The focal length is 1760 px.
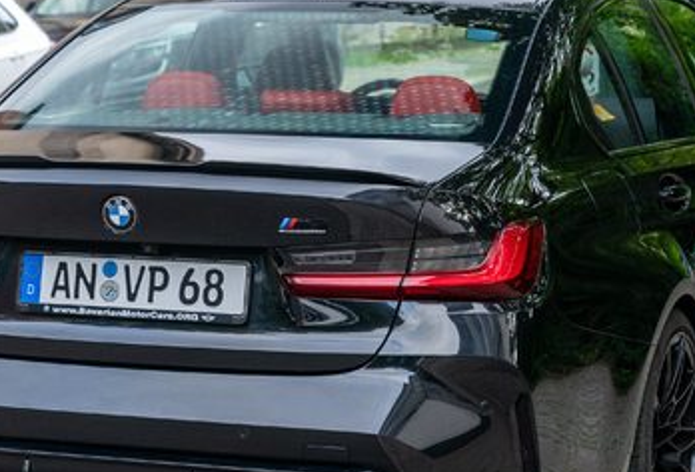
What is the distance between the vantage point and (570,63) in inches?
174

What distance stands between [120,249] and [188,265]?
17 cm

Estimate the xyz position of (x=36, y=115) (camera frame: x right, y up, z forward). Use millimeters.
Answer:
(-800, 311, 4517)

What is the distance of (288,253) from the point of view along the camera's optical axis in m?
3.77

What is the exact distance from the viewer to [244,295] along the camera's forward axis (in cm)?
379

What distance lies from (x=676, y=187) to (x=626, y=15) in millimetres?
574

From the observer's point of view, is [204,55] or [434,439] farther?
[204,55]

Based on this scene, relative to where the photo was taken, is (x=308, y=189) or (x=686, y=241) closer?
(x=308, y=189)

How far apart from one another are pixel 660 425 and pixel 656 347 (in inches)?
10.4

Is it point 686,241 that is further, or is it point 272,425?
point 686,241

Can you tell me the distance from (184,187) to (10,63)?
10.9 m

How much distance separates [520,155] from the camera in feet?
13.3

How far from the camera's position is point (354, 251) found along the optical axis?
375 cm

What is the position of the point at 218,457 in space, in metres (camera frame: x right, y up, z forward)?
(-0.28, -0.47, 3.75)

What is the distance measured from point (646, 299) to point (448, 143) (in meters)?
0.67

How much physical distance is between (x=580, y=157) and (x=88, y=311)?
4.12 feet

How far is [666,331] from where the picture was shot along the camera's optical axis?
4.41 m

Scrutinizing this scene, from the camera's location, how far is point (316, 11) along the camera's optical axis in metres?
4.65

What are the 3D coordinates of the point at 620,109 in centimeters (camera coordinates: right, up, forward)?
(72, 33, 467)

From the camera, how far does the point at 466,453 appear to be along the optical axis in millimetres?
3753

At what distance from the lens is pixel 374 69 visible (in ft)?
14.5
